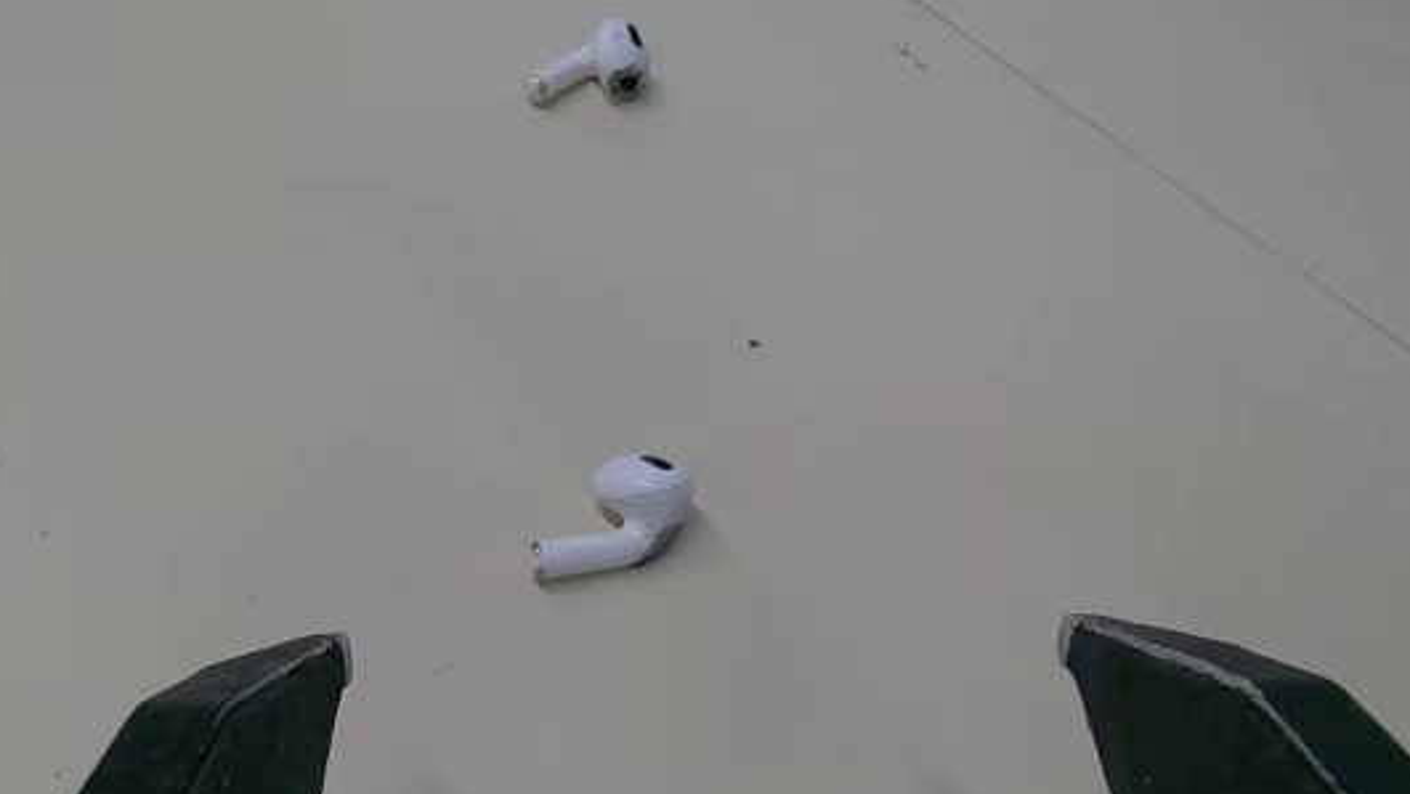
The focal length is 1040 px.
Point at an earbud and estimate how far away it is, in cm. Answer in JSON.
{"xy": [643, 492], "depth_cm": 18.2}
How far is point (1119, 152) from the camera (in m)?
0.27
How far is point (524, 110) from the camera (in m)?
0.24
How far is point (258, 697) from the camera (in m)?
0.08
